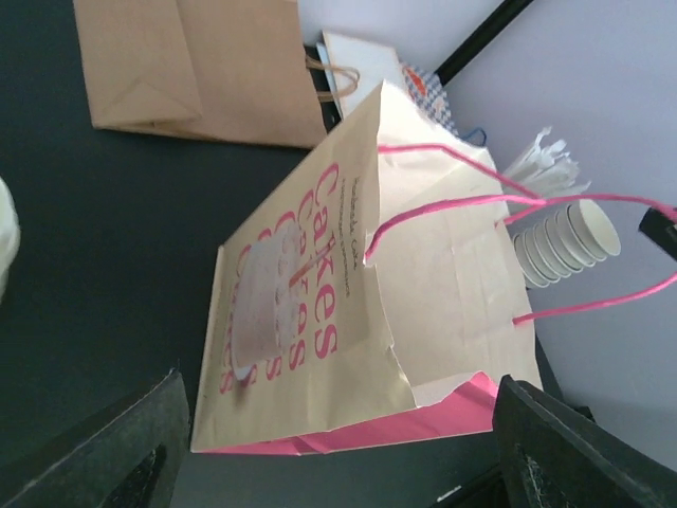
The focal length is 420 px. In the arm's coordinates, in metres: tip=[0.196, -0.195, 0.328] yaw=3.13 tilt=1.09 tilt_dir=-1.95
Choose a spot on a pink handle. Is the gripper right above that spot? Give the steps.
Pink handle: at (400, 148)
Going straight down, the gripper lands at: (114, 467)
Gap right in the image ≈ 0.098 m
Gap up in the image ≈ 0.196 m
Image right, in the arm's axes = (cos(yaw), sin(yaw)) = (cos(3.13), sin(3.13)) = (-1.000, 0.012)
Image up, in the arm's axes = (-sin(yaw), cos(yaw)) = (-0.012, -1.000)
Move = gap right × image right + gap up × image up = 0.098 × (-1.000, 0.012) + 0.196 × (-0.012, -1.000) = (-0.100, -0.195) m
Goal = tip + move = (0.196, -0.195) + (-0.100, -0.195) = (0.096, -0.390) m
Length of the move = √((-0.100)² + (-0.195)²) = 0.219 m
Lined up (within 0.02 m)? 0.219 ≥ 0.02, so no
